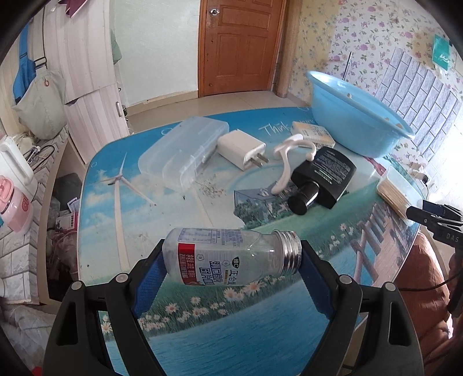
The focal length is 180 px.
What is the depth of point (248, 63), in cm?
144.0
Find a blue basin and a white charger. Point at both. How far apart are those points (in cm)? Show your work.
Blue basin: at (356, 121), depth ≈ 20.5 cm
White charger: at (243, 150), depth ≈ 19.0 cm
Difference across the image ≈ 18.5 cm
Depth difference = 20.5 - 19.0 = 1.5 cm
Straight-line distance = √(difference across the image² + depth difference²) = √(18.5² + 1.5²) = 18.6 cm
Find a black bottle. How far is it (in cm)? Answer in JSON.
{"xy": [324, 179], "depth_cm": 17.3}
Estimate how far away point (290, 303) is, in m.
0.12
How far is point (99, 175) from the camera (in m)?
0.19
